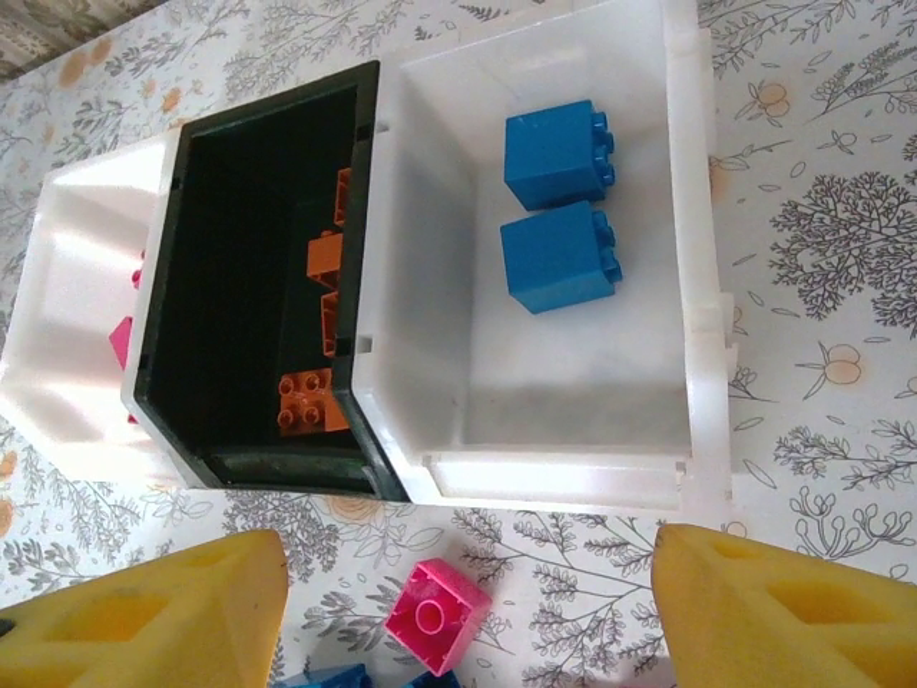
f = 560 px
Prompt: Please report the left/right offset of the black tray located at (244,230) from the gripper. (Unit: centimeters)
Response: left by 11.7 centimeters

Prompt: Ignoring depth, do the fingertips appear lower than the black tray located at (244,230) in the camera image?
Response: yes

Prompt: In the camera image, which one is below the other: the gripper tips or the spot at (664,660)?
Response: the spot at (664,660)

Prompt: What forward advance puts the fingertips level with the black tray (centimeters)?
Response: 23.0 centimeters

